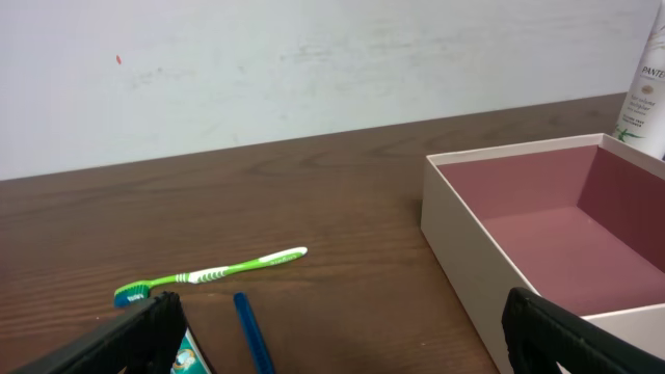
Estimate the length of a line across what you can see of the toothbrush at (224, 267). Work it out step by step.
Real span ≈ 18.0 cm
Endpoints: (114, 298), (301, 247)
Apparent span = √((301 − 114)² + (298 − 247)²) = 194 px
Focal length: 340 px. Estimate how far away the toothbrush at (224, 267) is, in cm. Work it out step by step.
Depth = focal length × real span / apparent span = 340 × 18.0 / 194 = 31.5 cm
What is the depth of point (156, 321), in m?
0.082
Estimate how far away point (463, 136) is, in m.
0.571
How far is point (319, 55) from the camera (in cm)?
55.0
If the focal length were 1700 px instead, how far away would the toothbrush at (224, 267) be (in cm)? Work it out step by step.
Depth = focal length × real span / apparent span = 1700 × 18.0 / 194 = 157.7 cm
